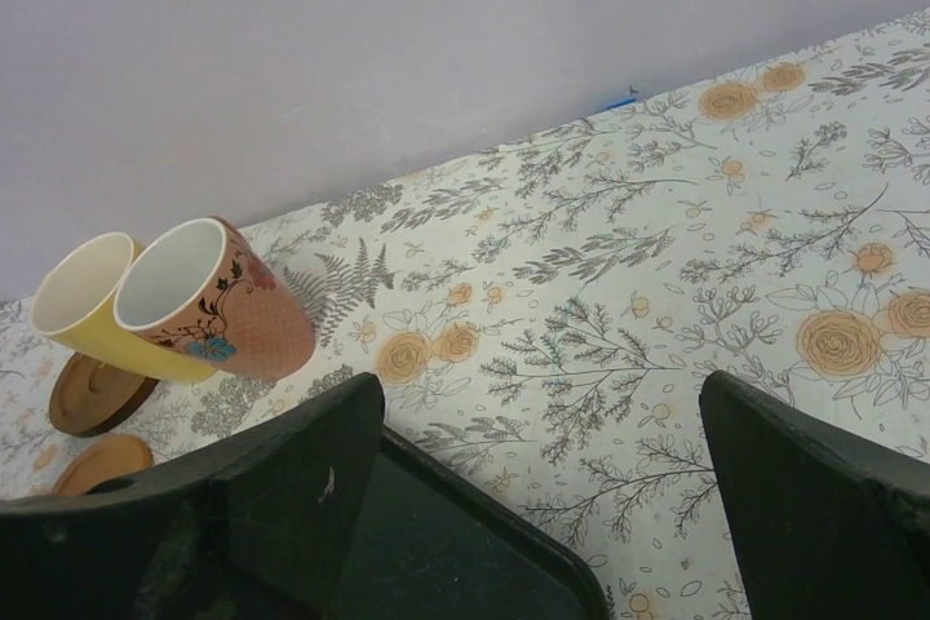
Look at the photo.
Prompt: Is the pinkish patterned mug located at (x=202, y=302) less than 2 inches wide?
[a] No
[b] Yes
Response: a

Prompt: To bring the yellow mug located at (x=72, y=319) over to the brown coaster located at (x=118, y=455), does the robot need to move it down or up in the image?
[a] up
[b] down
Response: b

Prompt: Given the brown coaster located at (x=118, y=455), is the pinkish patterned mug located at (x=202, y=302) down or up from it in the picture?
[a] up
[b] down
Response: a

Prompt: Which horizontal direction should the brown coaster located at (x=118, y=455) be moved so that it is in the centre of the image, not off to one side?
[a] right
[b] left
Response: a

